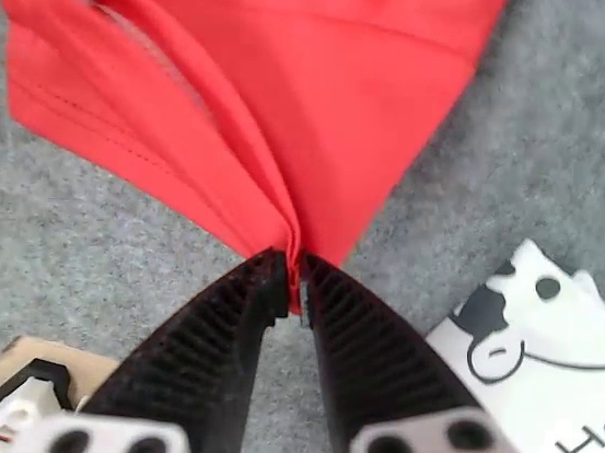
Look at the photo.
> Estimate how far from the lens the spot at pixel (x=165, y=192) is. [centimetres]
Roughly 18.0 centimeters from the viewpoint.
> dist the spot at pixel (x=367, y=183) to the spot at pixel (x=373, y=108)? [centimetres]
Estimated: 2.6 centimeters.
> camera to the spot at pixel (x=390, y=409) distance pls
[centimetres]
Around 8.4 centimeters.
